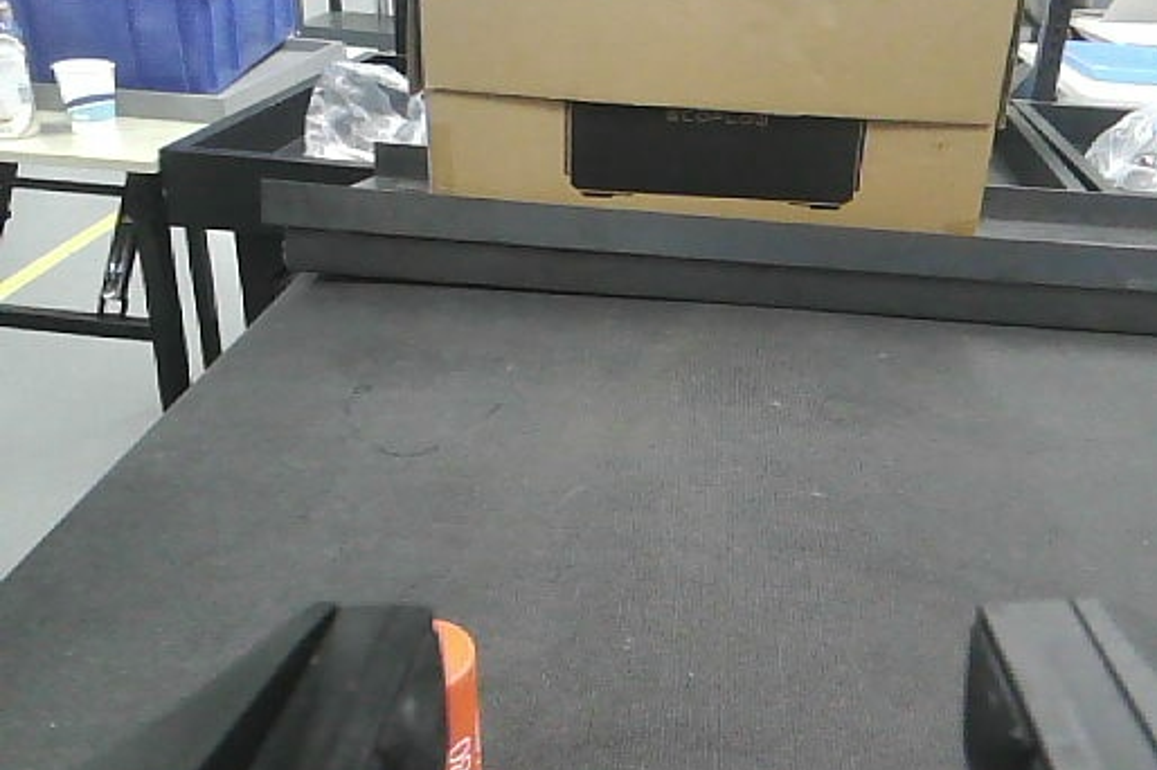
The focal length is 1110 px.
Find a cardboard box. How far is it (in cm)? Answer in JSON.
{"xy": [698, 64], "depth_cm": 86.8}
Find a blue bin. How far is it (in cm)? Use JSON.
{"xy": [183, 3], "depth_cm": 141.5}
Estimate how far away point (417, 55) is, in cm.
88.8
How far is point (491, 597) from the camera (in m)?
0.581
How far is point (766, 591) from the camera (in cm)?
60.2
